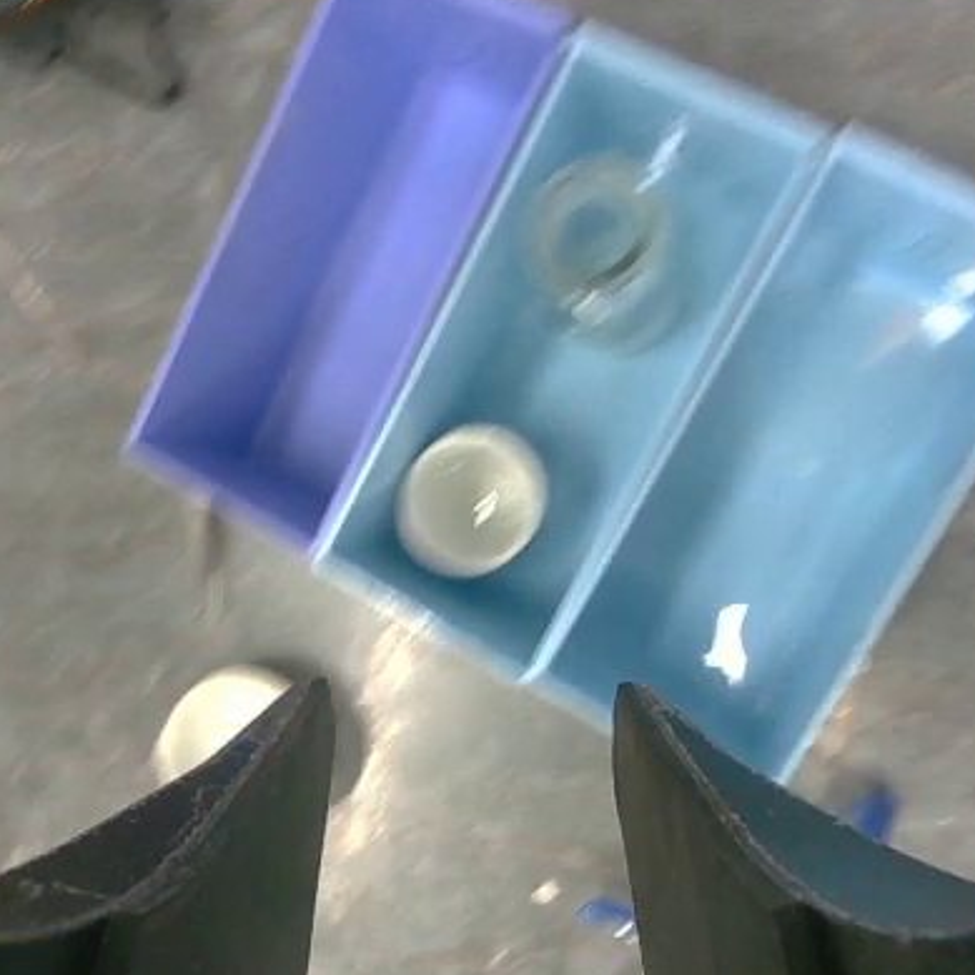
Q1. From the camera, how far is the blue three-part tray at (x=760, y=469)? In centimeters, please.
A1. 33.0 cm

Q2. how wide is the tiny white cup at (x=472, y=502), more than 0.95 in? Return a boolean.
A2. true

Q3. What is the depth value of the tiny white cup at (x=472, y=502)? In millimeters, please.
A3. 318 mm

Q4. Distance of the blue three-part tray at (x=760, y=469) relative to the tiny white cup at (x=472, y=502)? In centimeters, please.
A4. 9.8 cm

